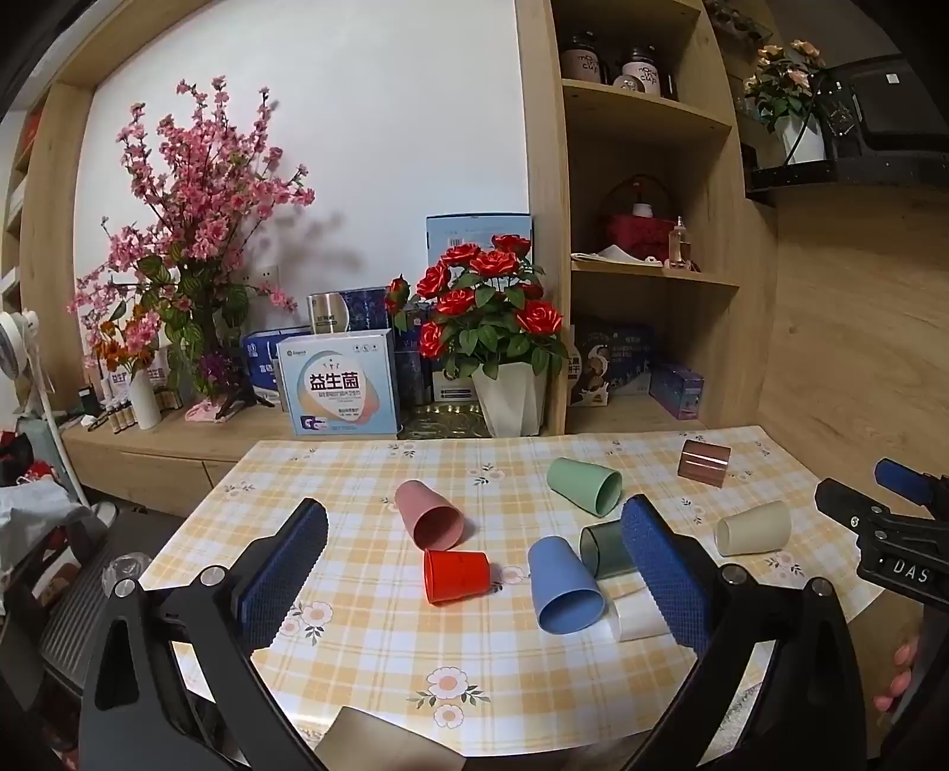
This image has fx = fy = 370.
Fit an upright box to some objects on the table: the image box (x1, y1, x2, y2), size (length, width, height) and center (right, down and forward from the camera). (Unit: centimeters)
1. blue cup: [528, 536, 606, 635]; [8.7, 7.8, 7.3]; [9.5, 21.2, 34.5] cm
2. red cup: [423, 550, 491, 604]; [7.0, 3.8, 6.3]; [-1.8, 21.5, 35.9] cm

